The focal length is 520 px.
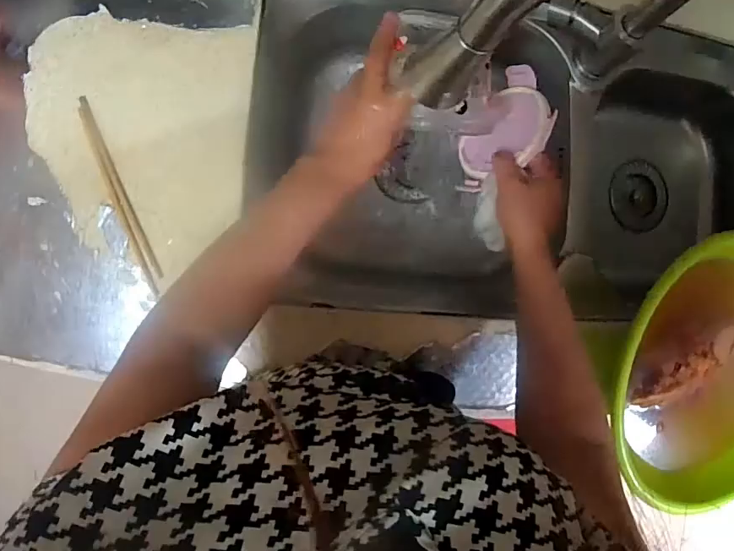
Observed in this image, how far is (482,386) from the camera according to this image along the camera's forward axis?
1.839ft

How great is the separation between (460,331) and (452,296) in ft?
0.551

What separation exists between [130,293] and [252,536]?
0.410 meters

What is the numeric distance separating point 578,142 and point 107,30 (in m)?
0.590

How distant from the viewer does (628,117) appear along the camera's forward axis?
30.73 inches

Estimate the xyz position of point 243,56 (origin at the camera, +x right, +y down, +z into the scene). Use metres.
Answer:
(-0.135, -0.240, 0.528)

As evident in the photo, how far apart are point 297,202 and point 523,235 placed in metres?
0.214

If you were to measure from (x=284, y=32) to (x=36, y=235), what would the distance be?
38.7 centimetres

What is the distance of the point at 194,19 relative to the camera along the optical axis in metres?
0.521

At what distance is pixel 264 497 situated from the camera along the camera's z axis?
232mm

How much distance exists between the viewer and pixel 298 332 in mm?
543

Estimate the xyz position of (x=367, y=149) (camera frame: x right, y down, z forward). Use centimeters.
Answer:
(0.1, -10.4, 42.3)

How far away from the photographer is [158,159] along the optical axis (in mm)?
533

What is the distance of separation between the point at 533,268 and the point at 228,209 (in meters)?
0.321

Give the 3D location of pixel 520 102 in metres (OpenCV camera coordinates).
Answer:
(0.173, -0.189, 0.542)

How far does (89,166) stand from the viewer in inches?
20.97

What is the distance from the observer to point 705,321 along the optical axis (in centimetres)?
50.7

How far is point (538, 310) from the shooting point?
0.447 m
